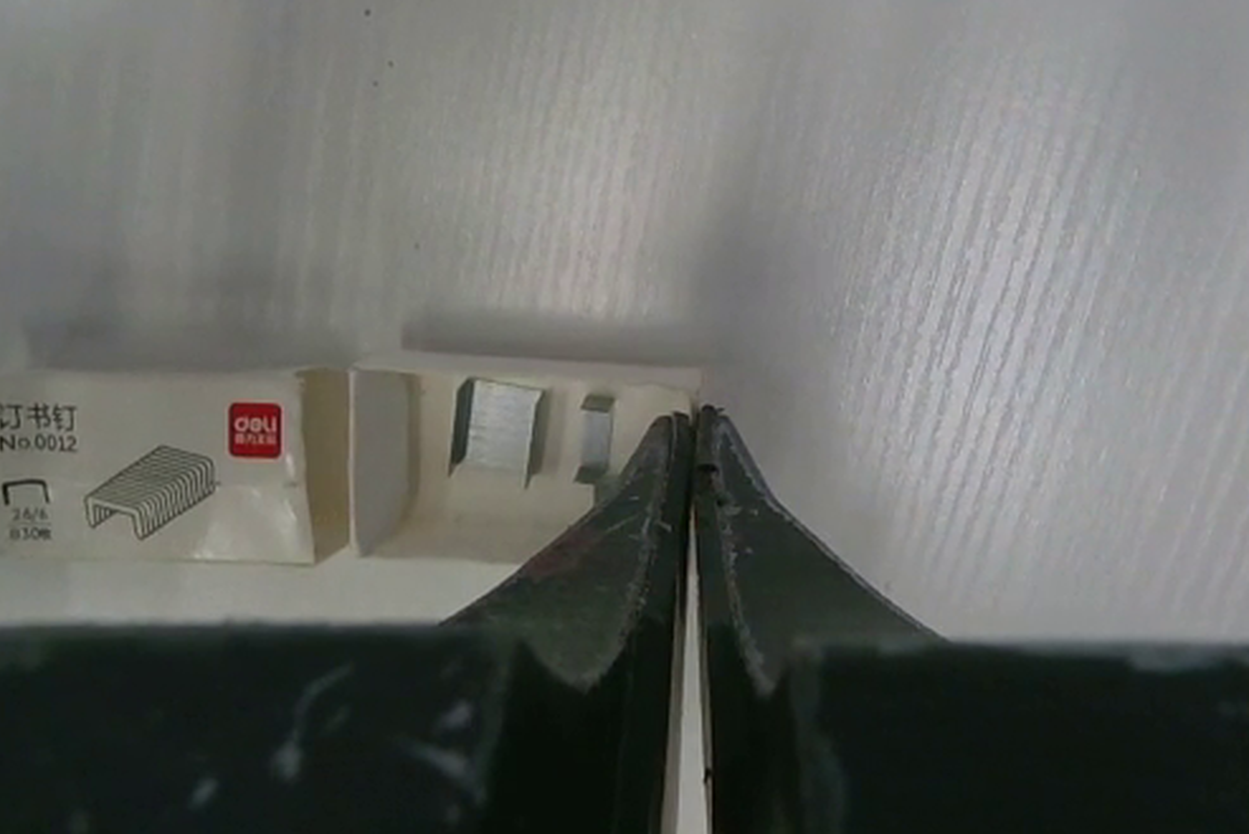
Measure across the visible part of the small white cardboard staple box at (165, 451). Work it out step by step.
Physical size: about 2.9 cm
Edge pixels: (165, 373), (165, 558)
Size in the image = 558 - 373 = 185 px
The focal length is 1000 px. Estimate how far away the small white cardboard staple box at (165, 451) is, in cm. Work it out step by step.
Depth = focal length * physical size / size in the image = 1000 * 2.9 / 185 = 15.7 cm
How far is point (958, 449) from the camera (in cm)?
16.1
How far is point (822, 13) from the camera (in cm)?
14.9
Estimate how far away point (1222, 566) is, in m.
0.163
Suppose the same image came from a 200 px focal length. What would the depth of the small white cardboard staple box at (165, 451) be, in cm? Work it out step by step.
Depth = focal length * physical size / size in the image = 200 * 2.9 / 185 = 3.1 cm
